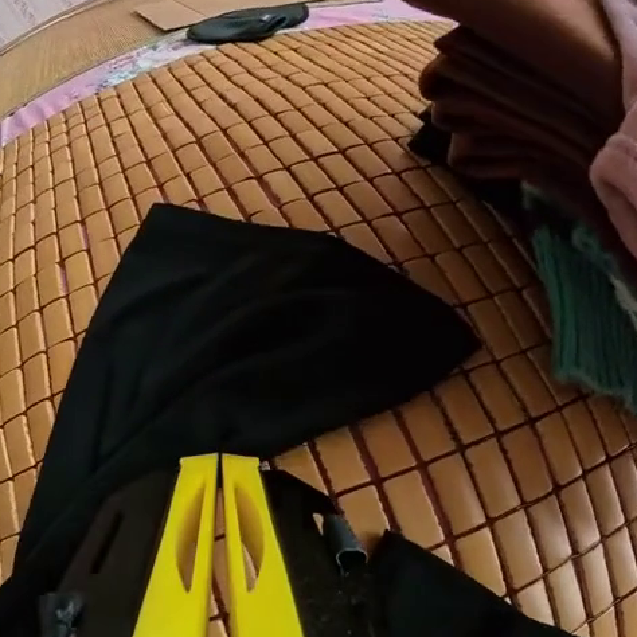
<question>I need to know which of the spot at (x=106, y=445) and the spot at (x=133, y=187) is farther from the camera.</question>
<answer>the spot at (x=133, y=187)</answer>
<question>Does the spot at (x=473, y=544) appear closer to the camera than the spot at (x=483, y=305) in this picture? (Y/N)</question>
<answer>Y</answer>
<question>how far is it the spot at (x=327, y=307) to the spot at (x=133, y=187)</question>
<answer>19.4 cm</answer>
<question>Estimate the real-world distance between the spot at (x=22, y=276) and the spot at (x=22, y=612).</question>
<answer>24.6 cm</answer>
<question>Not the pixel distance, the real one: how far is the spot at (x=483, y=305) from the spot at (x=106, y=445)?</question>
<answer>22.9 cm</answer>
